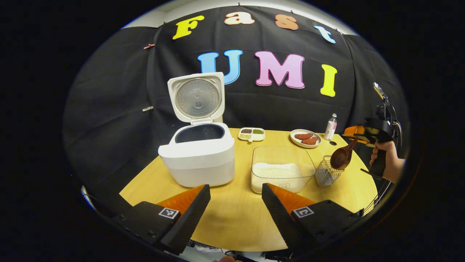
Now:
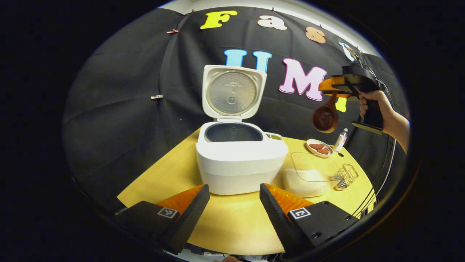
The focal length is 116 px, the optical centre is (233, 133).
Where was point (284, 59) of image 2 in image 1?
[256, 53]
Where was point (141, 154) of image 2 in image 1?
[142, 160]
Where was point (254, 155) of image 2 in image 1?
[193, 153]
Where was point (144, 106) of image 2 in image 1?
[137, 118]
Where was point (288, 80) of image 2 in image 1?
[264, 73]
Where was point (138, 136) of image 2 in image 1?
[138, 145]
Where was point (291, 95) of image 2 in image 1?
[270, 87]
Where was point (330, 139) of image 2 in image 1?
[322, 127]
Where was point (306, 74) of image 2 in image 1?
[281, 63]
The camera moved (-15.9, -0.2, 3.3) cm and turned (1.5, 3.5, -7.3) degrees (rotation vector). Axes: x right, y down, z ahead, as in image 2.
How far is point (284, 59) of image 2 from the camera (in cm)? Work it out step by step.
In image 1: (256, 53)
Lens distortion: too large to triangulate
Depth ≈ 58.1 cm
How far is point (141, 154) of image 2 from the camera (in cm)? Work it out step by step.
In image 1: (142, 160)
Lens distortion: too large to triangulate
Depth ≈ 66.3 cm
